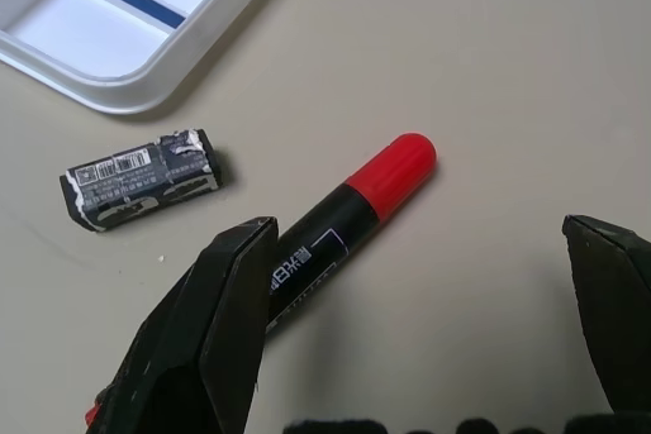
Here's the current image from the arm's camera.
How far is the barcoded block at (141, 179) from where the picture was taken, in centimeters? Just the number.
14.7

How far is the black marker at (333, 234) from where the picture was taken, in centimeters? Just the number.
14.9

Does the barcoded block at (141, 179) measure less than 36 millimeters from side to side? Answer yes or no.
yes

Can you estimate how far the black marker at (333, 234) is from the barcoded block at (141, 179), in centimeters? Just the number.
5.9

